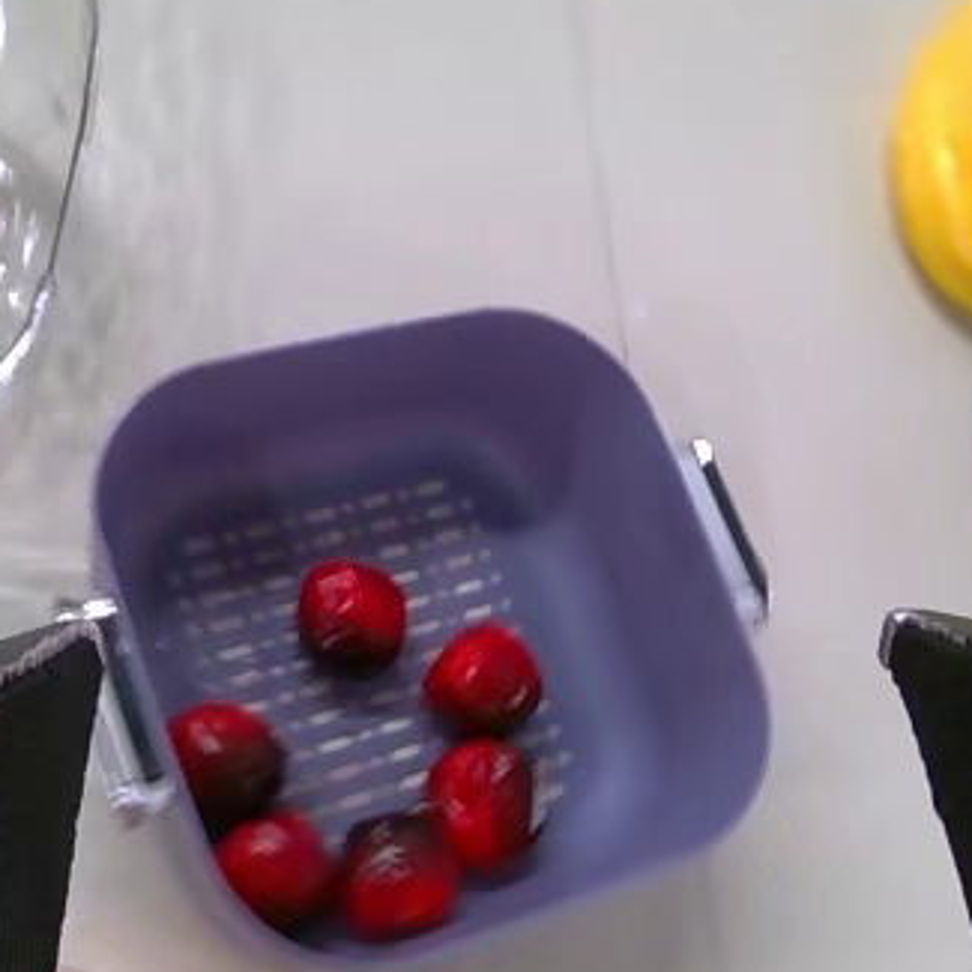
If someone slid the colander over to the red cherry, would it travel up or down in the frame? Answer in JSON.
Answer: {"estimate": "down"}
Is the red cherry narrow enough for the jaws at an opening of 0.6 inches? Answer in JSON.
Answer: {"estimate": false}
